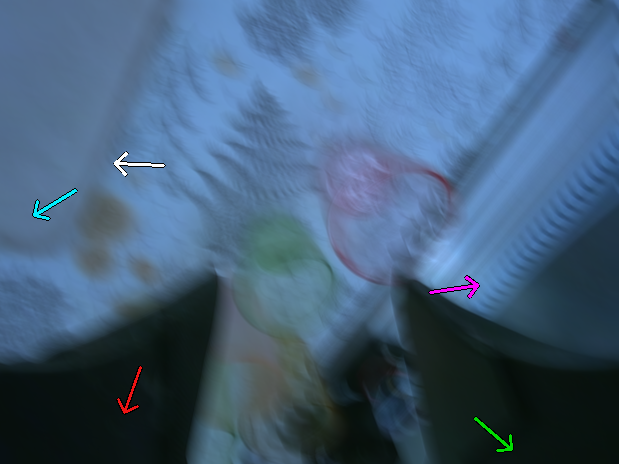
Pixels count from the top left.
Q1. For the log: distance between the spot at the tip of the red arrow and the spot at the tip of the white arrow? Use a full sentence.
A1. As the crow flies, the spot at the tip of the red arrow to the spot at the tip of the white arrow is 0.251m.

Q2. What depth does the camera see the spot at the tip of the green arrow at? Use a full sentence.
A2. From the lens, the spot at the tip of the green arrow is about 0.068m away.

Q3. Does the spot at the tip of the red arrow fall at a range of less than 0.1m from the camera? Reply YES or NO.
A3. YES.

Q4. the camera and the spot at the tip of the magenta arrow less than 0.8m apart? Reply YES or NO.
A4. YES.

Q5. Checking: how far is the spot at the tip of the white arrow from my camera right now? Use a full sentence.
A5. The spot at the tip of the white arrow sits 0.282m from the camera.

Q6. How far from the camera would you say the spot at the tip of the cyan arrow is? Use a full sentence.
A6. The distance from the camera to the spot at the tip of the cyan arrow is 0.283m.

